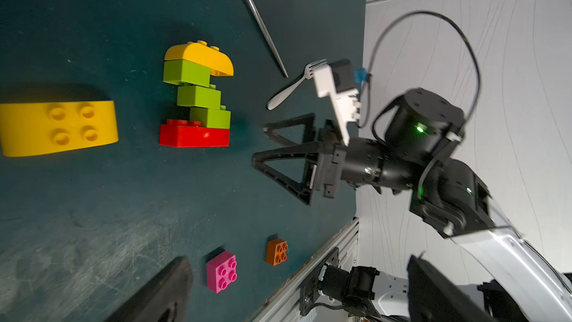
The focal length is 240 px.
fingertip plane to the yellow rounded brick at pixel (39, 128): 79mm
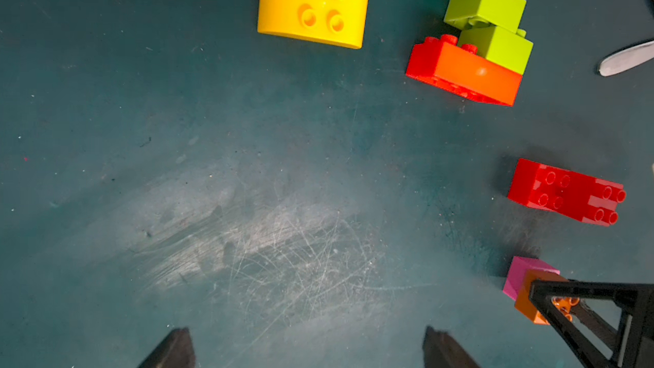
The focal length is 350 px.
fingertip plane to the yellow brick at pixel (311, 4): 136mm
